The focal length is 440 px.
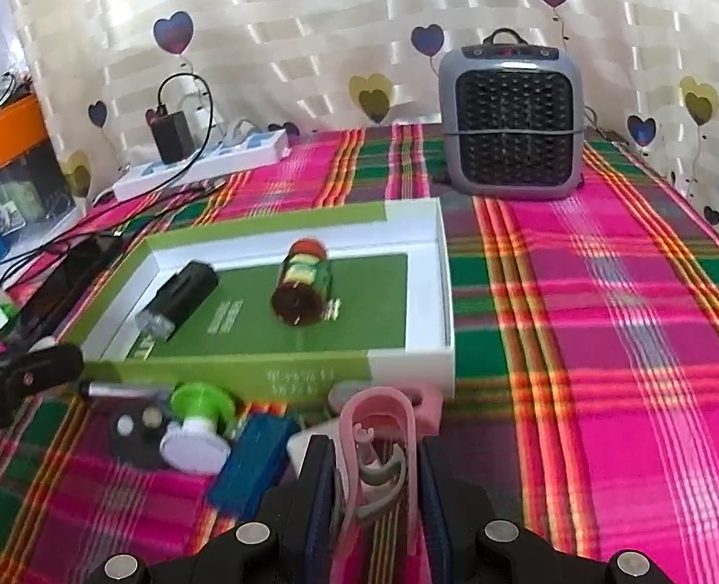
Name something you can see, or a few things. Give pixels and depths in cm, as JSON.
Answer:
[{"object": "dark disc", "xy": [136, 431], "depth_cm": 18.8}, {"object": "grey heater", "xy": [509, 122], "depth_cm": 31.0}, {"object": "blue block", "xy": [253, 467], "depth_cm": 17.3}, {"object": "plaid table", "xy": [658, 360], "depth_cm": 19.4}, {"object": "pink clip", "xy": [379, 452], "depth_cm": 11.9}]

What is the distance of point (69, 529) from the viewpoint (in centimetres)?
16.5

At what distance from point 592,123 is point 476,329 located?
460mm

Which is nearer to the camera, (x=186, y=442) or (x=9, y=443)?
(x=186, y=442)

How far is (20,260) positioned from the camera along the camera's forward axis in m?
0.475

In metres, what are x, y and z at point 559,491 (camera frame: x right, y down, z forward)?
(0.082, 0.080, 0.152)

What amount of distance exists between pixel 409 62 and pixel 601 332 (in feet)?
1.485

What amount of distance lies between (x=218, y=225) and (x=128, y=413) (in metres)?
0.169

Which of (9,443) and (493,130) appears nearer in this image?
(9,443)

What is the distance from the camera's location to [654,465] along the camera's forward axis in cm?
14.9

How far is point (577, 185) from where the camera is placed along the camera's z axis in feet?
1.194

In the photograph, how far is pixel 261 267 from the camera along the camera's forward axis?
0.320 meters

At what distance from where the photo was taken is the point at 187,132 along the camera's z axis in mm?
549

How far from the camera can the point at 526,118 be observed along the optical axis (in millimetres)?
305

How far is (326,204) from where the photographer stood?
0.388m

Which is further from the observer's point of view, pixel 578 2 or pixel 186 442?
pixel 578 2

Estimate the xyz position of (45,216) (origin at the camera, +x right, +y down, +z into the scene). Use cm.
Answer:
(-48.7, -13.2, 54.6)

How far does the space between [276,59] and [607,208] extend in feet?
1.490
